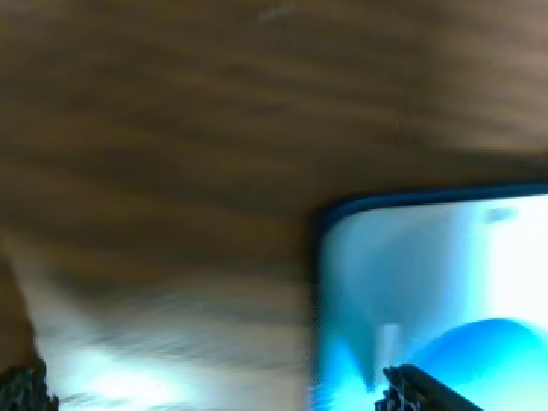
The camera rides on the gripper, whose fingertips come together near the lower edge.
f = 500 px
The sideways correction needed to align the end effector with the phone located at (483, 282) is 2.4in right.
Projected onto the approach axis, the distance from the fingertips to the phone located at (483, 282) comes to 0.7in.
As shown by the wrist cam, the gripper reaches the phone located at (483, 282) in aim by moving up.
